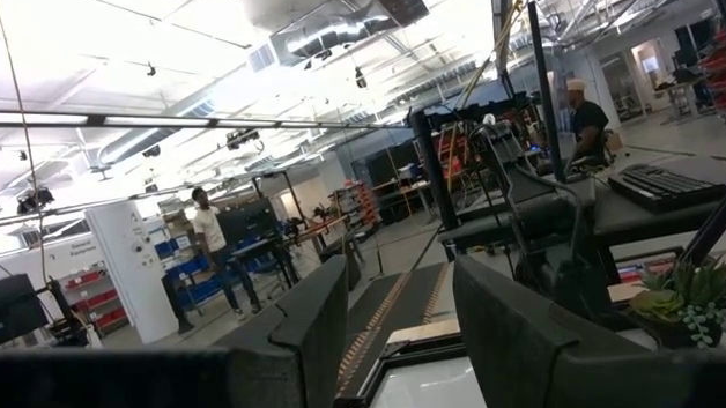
Prompt: From the camera, how far is pixel x=313, y=287?
Response: Roughly 8.2 cm.

Prompt: So how far away from us is pixel x=571, y=333 in this picture?
Response: Roughly 6.2 cm.

Prompt: Pixel x=19, y=301 or pixel x=250, y=393: which one is farther away from the camera?
Response: Pixel x=19, y=301.

Prompt: delta depth pixel x=666, y=284 vs pixel x=583, y=283?
Response: Roughly 37.9 cm.

